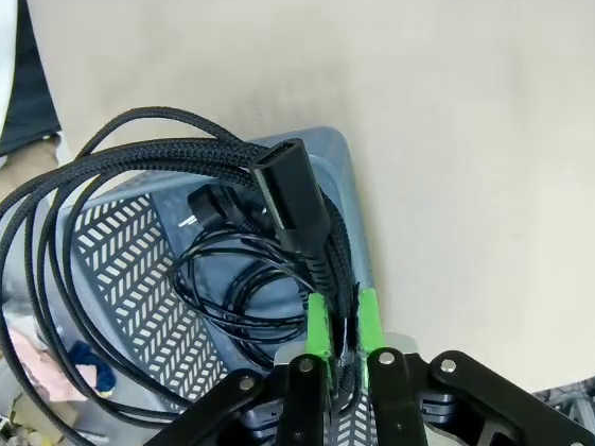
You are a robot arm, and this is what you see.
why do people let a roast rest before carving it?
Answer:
resting helps the meat hold on to its juices when it's cut.
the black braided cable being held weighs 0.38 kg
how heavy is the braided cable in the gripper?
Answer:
it weighs 0.38 kg.
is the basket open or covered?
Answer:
open, no lid on it
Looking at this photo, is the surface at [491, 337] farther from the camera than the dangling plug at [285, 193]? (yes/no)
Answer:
Yes
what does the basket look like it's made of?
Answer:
it looks like it's made of plastic.
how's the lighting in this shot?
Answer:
bright, a bit washed out
